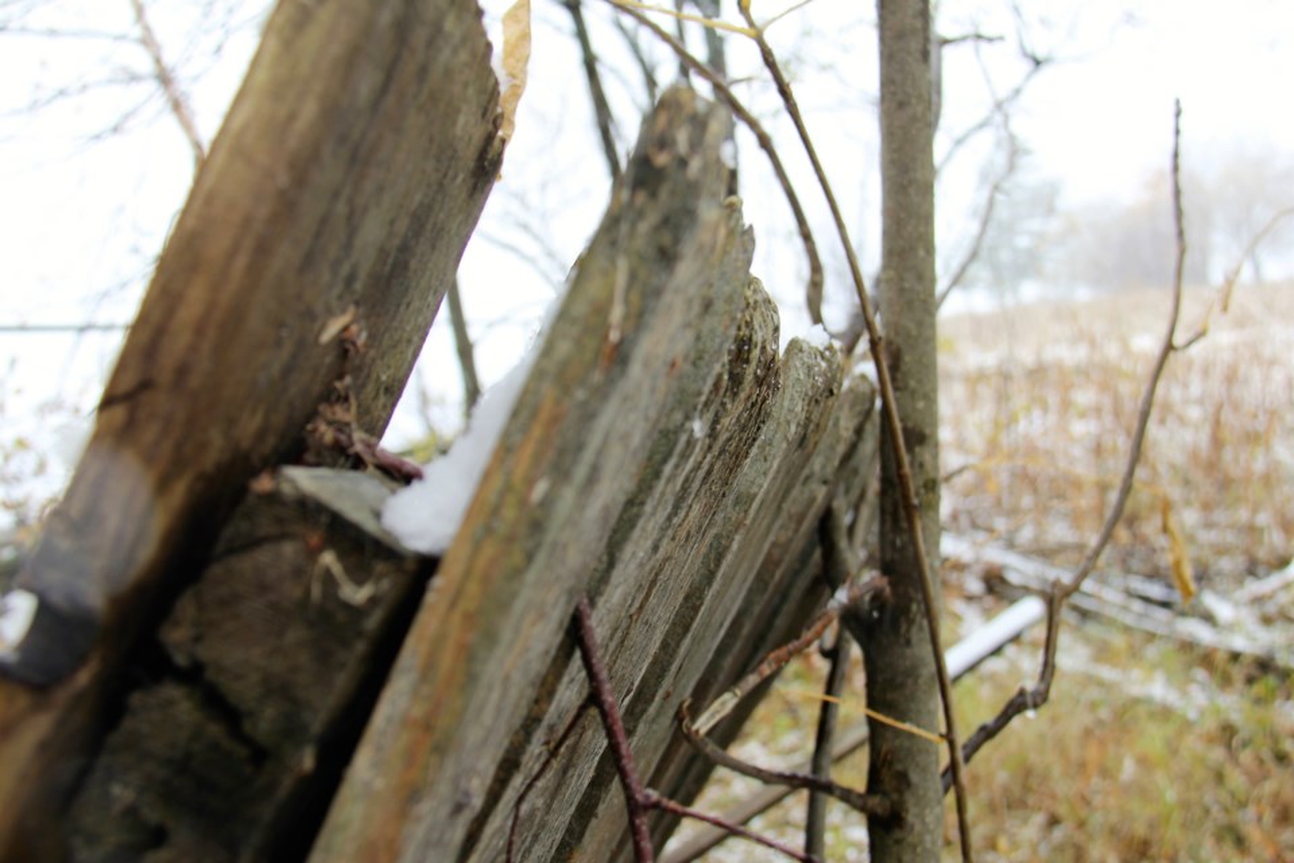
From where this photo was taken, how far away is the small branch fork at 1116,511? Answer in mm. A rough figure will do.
566
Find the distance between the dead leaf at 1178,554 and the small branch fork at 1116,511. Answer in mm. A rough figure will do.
43
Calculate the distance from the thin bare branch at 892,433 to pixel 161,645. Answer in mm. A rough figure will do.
314
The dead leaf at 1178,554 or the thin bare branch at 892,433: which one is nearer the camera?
thin bare branch
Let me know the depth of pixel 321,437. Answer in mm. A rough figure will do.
272
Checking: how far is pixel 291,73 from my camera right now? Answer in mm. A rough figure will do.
246
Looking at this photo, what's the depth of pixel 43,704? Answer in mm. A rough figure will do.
239
